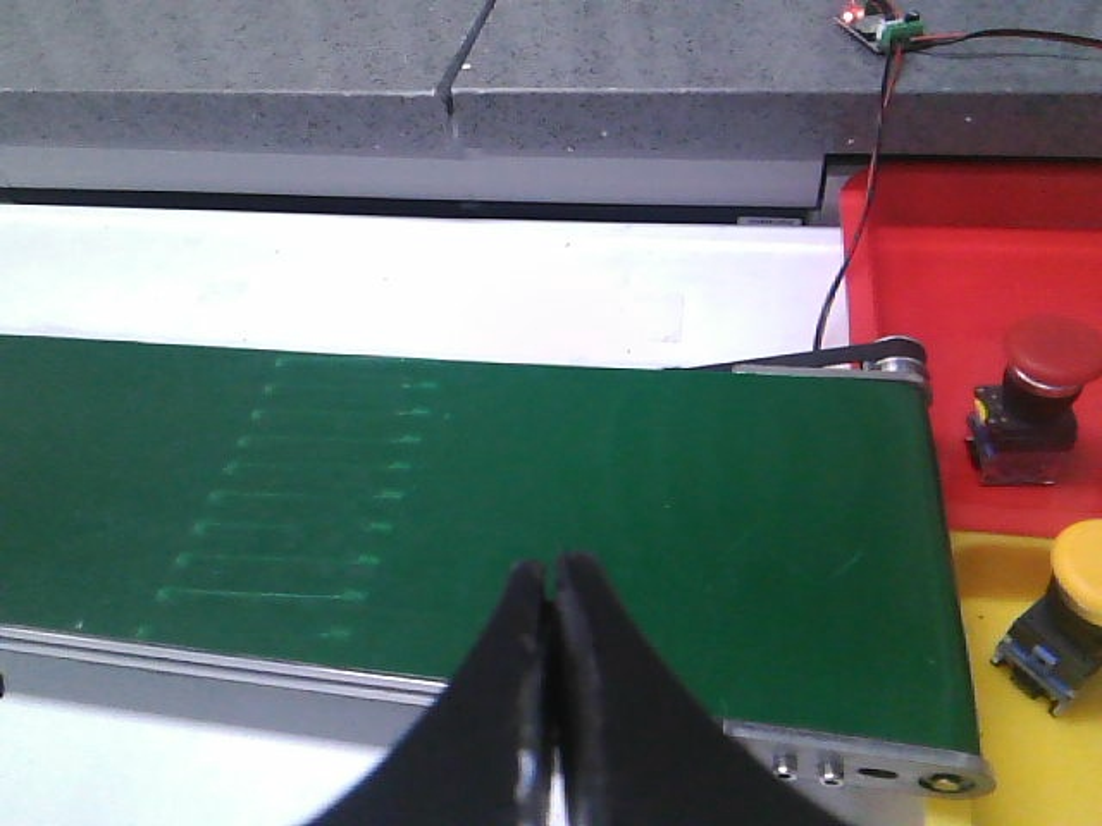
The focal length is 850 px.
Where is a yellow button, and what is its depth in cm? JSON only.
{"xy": [1077, 551], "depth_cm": 28.1}
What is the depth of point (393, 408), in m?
0.370
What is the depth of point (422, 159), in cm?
55.0
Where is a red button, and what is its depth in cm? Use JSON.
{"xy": [1058, 351], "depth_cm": 33.7}
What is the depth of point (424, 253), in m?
0.556
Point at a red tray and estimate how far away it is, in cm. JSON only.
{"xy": [973, 248], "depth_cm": 49.3}
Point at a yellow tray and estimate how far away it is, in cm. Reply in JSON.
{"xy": [1046, 758], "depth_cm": 30.9}
